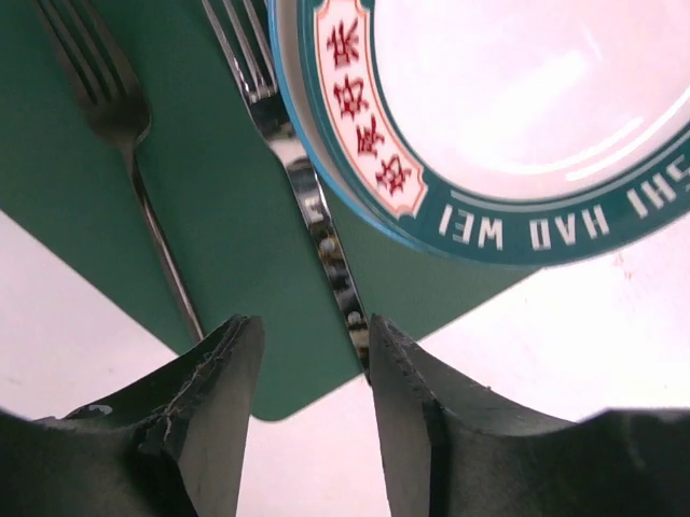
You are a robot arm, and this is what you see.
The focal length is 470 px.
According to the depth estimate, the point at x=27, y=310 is 9.0 inches from the camera.
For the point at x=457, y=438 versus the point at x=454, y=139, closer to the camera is the point at x=457, y=438.
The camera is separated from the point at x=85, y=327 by 9.4 inches.
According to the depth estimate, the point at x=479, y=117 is 7.7 inches from the camera.
